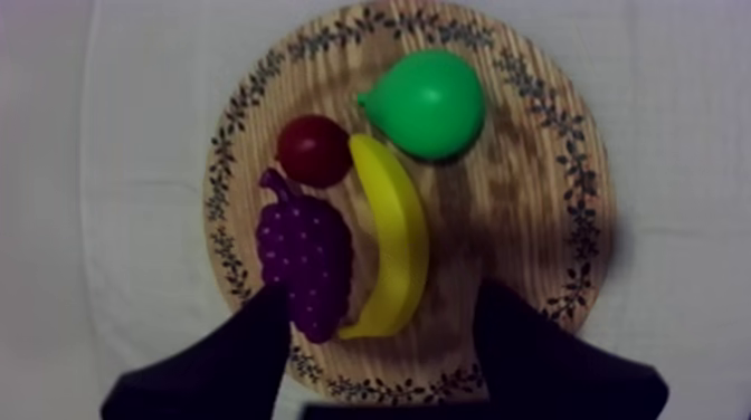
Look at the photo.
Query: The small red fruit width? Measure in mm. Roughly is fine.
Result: 50 mm.
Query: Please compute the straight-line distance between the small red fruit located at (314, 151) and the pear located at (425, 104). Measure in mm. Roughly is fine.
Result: 86 mm.
